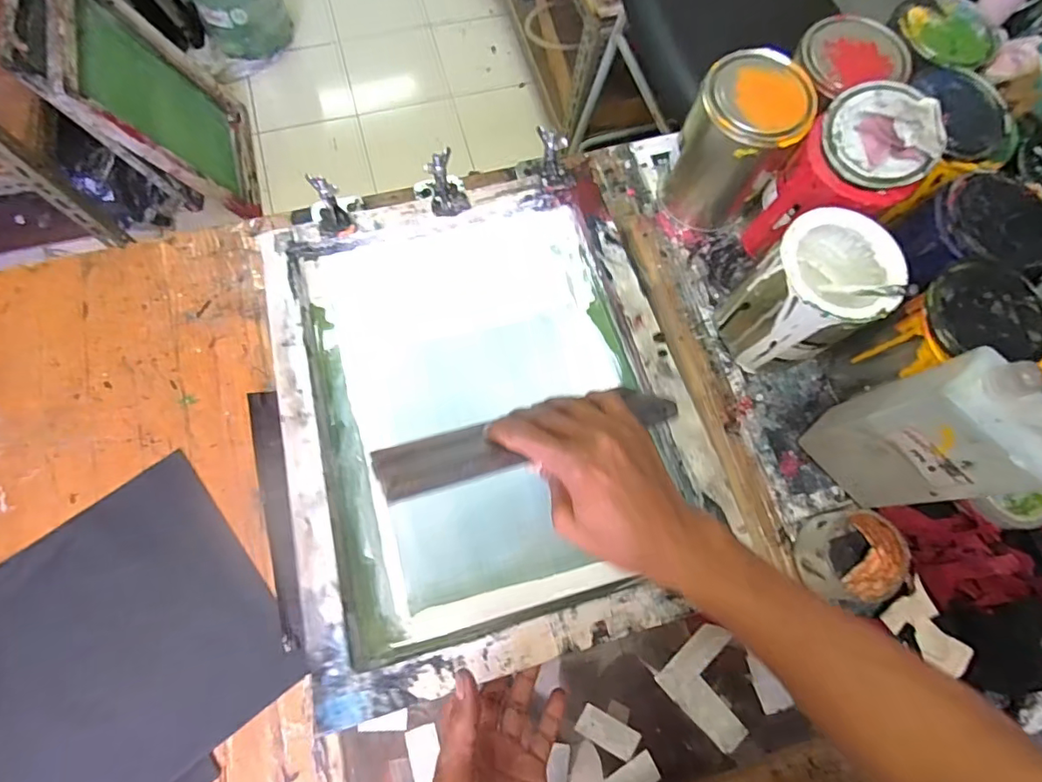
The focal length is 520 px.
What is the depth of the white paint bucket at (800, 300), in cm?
52.4
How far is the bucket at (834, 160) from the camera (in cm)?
54.5
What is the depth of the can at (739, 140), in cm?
56.9
